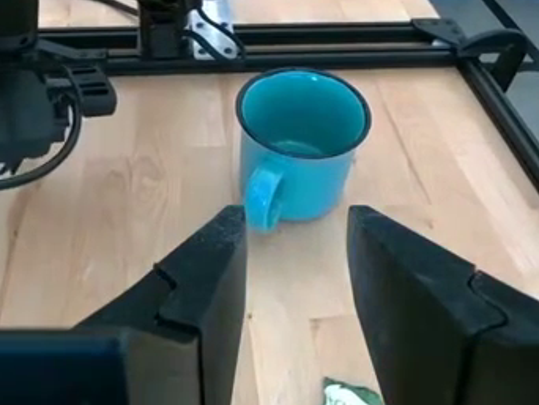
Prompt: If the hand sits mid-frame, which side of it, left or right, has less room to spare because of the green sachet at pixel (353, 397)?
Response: right

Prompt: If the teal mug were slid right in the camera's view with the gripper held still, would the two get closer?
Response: no

